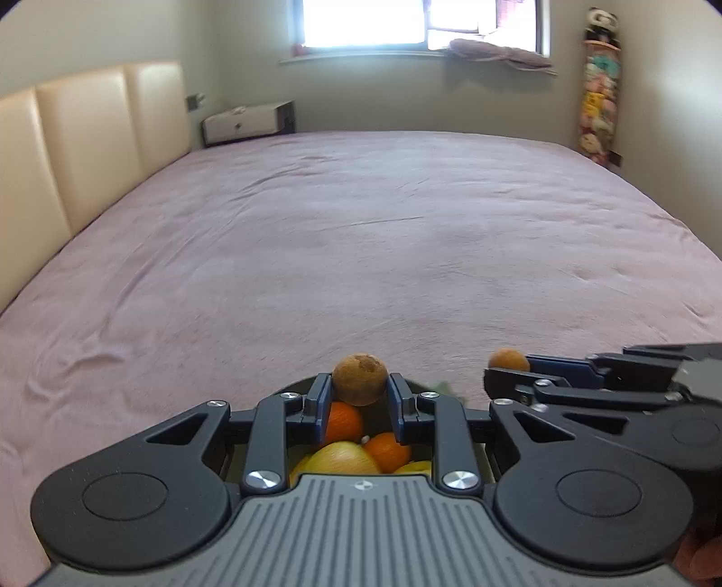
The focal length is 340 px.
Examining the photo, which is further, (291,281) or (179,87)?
(179,87)

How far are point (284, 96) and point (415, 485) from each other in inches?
92.68

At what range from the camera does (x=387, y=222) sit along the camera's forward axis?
64.3cm

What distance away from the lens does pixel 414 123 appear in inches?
78.02

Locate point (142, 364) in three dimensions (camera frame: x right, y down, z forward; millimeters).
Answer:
(-293, 82, 372)

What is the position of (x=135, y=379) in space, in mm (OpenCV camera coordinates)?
(-293, 98, 352)

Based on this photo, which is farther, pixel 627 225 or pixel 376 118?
pixel 376 118

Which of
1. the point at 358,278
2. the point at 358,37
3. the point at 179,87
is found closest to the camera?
the point at 358,278

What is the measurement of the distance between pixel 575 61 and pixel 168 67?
2.543 m

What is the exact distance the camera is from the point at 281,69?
1773mm

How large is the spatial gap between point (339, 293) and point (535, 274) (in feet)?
1.021

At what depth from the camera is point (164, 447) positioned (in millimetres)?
65

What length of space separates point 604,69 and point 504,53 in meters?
0.750

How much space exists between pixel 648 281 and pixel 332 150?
106.2cm

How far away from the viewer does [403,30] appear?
172.6 cm

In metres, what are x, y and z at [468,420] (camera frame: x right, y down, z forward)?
(0.031, 0.034, 0.091)

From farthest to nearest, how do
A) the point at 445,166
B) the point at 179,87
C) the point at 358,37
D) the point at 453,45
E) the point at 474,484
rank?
the point at 358,37, the point at 453,45, the point at 179,87, the point at 445,166, the point at 474,484

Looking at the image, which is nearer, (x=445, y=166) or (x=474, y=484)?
(x=474, y=484)

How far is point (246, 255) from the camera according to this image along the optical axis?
57.4cm

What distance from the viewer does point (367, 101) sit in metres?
1.906

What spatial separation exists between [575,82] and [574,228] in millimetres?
2065

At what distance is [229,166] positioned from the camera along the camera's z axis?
3.552ft

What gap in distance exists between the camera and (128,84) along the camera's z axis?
85.7cm
